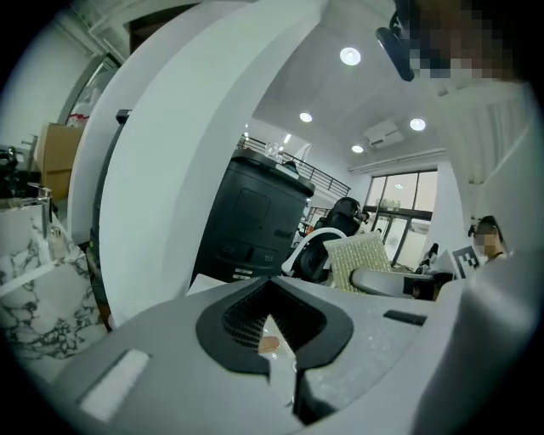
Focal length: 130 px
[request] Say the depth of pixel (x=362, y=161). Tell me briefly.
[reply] 524 cm or so.
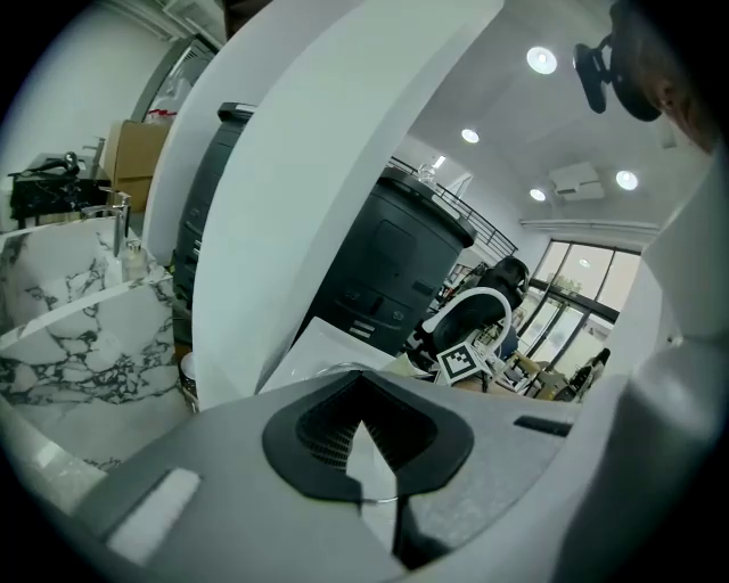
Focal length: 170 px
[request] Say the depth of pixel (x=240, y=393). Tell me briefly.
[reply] 36 cm or so.
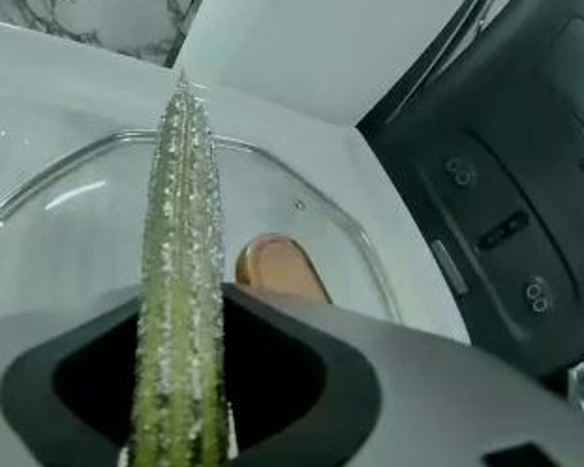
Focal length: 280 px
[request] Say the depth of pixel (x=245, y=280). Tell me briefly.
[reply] 12 cm or so.
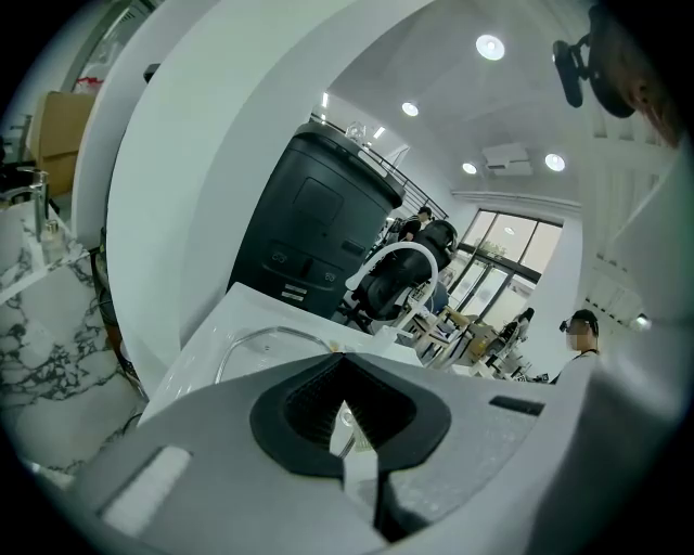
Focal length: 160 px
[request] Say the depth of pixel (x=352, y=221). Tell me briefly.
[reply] 64 cm or so.
